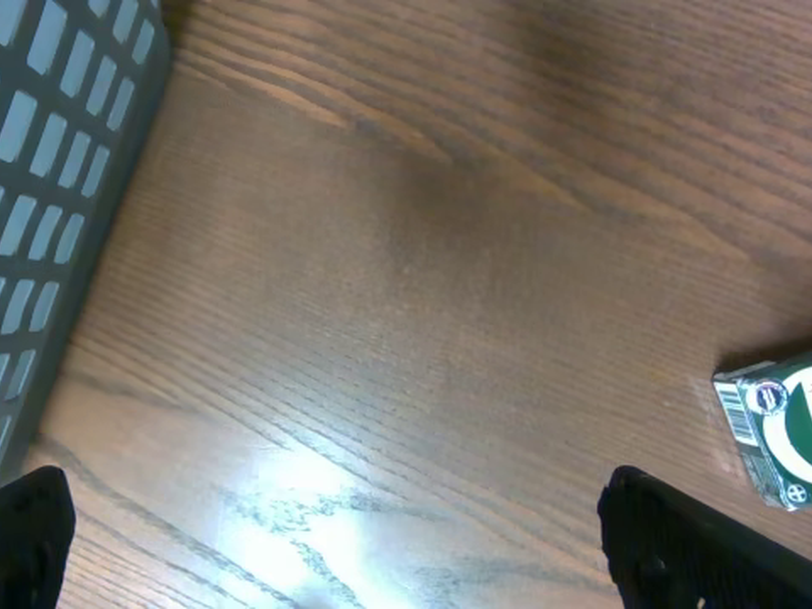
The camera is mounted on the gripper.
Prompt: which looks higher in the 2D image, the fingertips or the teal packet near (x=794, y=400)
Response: The teal packet near (x=794, y=400)

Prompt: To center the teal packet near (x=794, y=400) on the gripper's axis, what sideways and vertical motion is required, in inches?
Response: Right 8.5 in and down 3.0 in

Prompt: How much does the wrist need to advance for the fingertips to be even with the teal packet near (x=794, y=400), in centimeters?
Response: 13.7 cm

